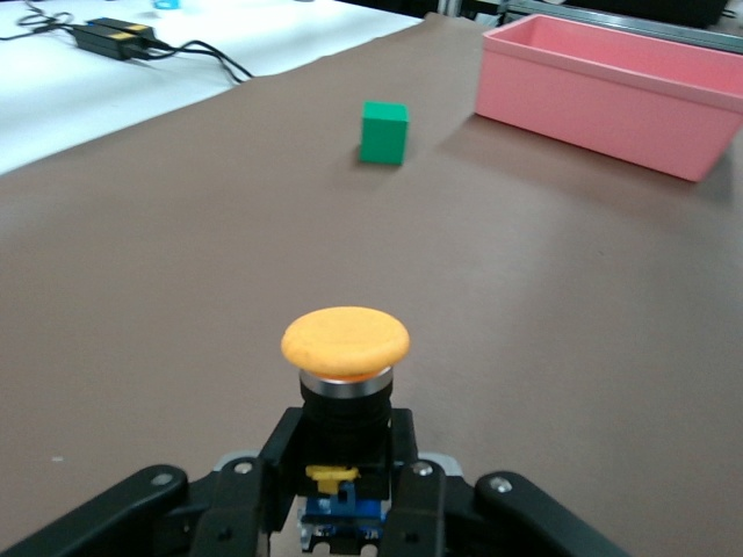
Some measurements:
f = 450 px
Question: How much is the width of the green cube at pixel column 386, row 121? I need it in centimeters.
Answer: 4.6 cm

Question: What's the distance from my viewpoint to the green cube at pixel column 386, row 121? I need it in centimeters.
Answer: 46.2 cm

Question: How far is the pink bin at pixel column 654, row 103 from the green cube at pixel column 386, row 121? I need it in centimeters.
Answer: 31.1 cm

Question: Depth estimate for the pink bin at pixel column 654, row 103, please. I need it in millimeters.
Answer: 507 mm

